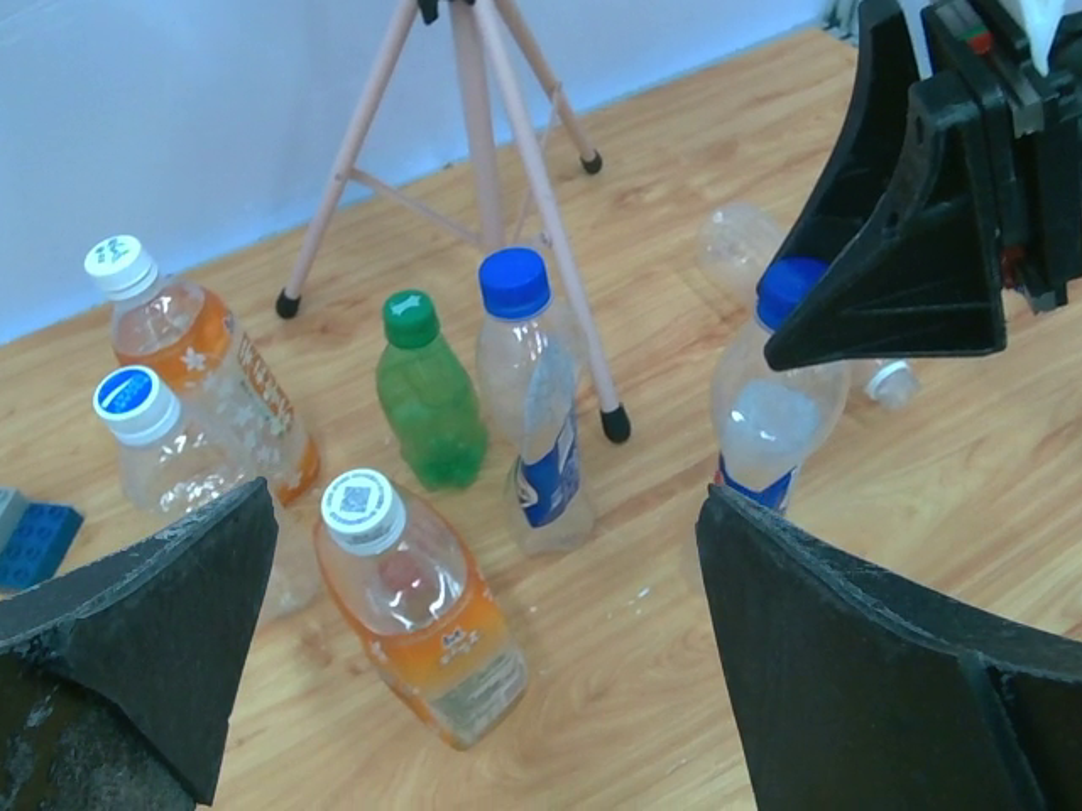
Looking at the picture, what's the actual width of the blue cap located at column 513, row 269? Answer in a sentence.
In reality, the blue cap located at column 513, row 269 is 29 mm wide.
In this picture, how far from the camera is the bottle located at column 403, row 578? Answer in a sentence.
Looking through the camera, the bottle located at column 403, row 578 is about 308 mm away.
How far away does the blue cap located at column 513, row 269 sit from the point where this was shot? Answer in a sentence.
The camera sees the blue cap located at column 513, row 269 at a depth of 317 mm.
